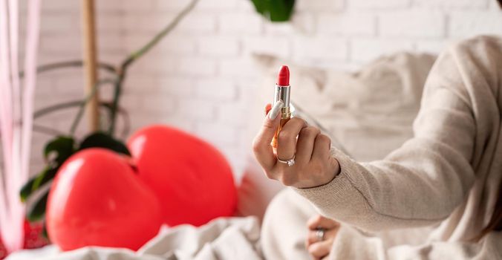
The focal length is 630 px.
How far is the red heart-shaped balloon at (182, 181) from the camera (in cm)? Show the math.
Edges: (139, 173), (233, 174)
Actual size: about 23.2 cm
Apparent size = sqrt((233 - 139)^2 + (174 - 173)^2) = 94 px
Distance = focal length * actual size / apparent size = 630 * 23.2 / 94 = 155.5 cm
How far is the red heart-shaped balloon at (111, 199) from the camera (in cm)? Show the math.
Edges: (46, 206), (161, 207)
Actual size: about 25.0 cm
Apparent size = sqrt((161 - 46)^2 + (207 - 206)^2) = 115 px
Distance = focal length * actual size / apparent size = 630 * 25.0 / 115 = 137.0 cm
